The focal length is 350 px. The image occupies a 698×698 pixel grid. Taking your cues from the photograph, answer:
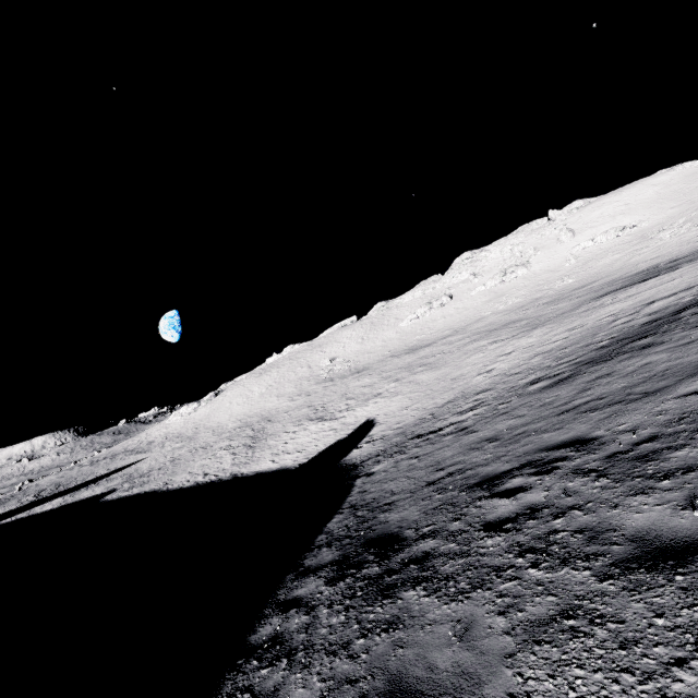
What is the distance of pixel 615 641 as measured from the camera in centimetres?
262

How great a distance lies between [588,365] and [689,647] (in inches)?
524

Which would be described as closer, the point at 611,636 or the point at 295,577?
the point at 611,636

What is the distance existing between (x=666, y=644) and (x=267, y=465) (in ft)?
110

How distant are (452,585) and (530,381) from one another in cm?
1490

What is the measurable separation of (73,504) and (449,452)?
5385cm

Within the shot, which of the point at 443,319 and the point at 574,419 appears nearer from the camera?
the point at 574,419

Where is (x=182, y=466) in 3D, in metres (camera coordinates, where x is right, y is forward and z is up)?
(-20.66, 43.34, -14.56)

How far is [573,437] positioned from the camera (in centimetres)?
723

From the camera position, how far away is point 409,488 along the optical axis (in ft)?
32.9

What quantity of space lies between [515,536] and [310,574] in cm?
411

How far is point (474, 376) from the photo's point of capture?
91.3 feet

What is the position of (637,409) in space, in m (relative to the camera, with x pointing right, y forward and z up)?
(5.79, 7.01, -1.22)

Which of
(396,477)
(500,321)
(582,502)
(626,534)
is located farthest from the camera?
(500,321)

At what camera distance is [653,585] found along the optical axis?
2.94 m

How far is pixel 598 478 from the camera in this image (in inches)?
203

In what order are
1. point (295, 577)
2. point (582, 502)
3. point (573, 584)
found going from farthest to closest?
1. point (295, 577)
2. point (582, 502)
3. point (573, 584)

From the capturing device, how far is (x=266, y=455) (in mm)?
36375

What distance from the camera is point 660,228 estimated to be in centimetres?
5069

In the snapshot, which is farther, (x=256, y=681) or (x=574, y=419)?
(x=574, y=419)

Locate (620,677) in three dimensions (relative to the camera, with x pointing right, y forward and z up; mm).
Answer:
(1844, 2375, -2238)

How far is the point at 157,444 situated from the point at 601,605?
77.4 meters

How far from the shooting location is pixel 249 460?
36.6 m
